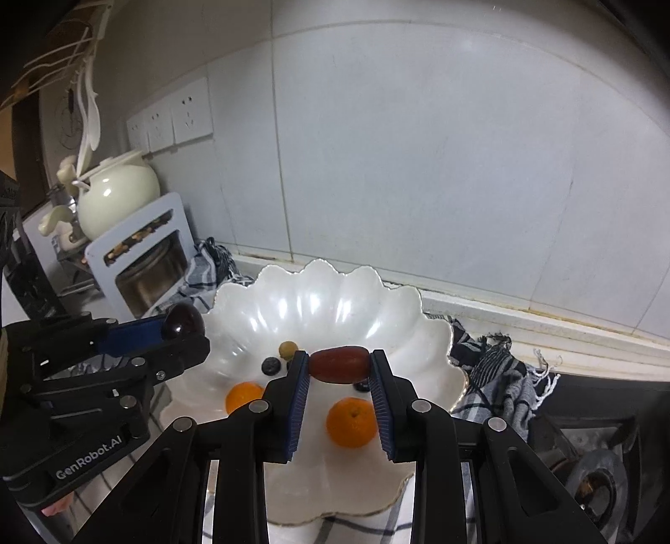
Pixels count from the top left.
(1) Distance of the spot at pixel x=173, y=193 from the lens, in millimeters?
Solution: 320
(2) Would the spot at pixel x=225, y=87 be farther from the viewpoint than the spot at pixel x=201, y=478?
Solution: Yes.
(3) Range to the spot at pixel x=144, y=215, in millimeters?
Solution: 279
(4) need distance the spot at pixel x=201, y=478 to the spot at pixel x=173, y=193
(Unit: millimeters)
Solution: 398
(5) Tell me: the spot at pixel x=537, y=188 or the spot at pixel x=371, y=235, which is nearer the camera?
Solution: spot at pixel x=537, y=188
